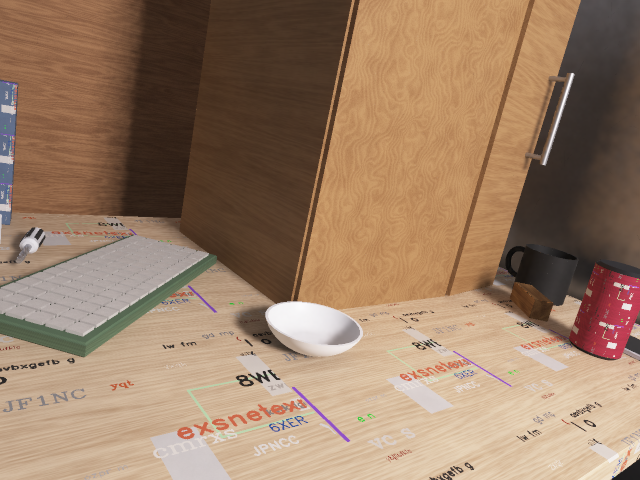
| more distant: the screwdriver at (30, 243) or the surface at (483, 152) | surface at (483, 152) |
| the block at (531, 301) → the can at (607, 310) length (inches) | 5.1 |
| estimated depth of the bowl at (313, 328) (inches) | 21.6 |
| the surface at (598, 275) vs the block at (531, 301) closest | surface at (598, 275) |
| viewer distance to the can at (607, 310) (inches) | 25.1 |
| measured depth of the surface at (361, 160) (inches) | 22.5 |
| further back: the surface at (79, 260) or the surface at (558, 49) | surface at (558, 49) |
